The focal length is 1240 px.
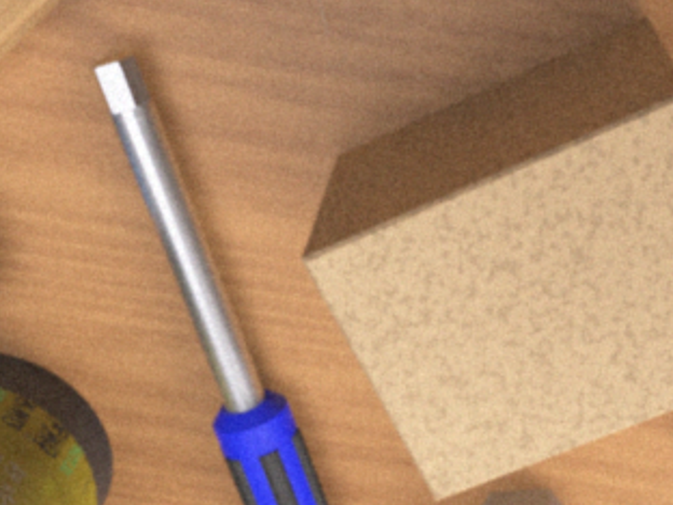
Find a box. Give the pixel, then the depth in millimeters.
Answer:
(544,264), 212 millimeters

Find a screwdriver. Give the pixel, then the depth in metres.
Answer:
(249,408), 0.283 metres

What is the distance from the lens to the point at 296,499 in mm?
288

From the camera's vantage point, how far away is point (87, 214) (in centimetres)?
28.5

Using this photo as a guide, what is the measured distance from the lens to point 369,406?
0.971 feet

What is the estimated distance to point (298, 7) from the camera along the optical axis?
0.262 meters
